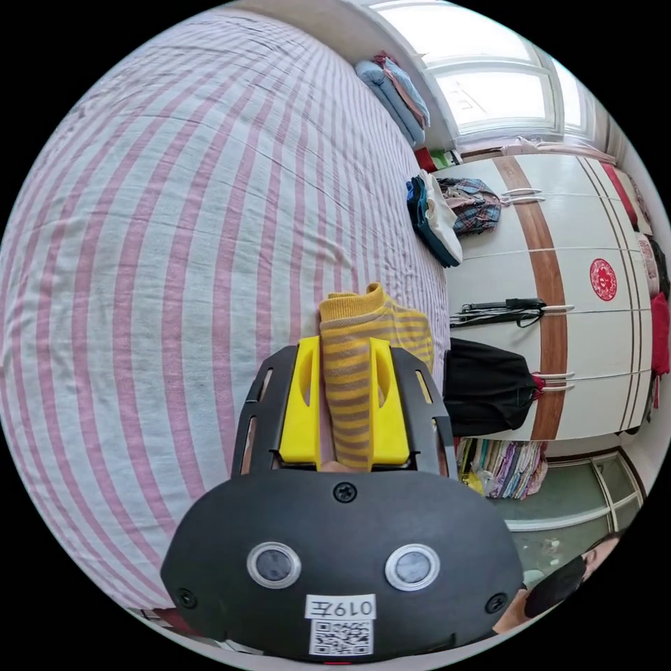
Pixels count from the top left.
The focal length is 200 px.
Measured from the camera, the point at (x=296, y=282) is 20.7 cm away.
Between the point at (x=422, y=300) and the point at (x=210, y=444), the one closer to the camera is the point at (x=210, y=444).
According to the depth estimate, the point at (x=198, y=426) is 12.2 cm from the camera.
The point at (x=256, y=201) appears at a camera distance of 16.5 cm.
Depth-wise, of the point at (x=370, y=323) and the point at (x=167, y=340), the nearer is the point at (x=167, y=340).
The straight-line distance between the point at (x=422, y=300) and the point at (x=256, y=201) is 52.7 cm.
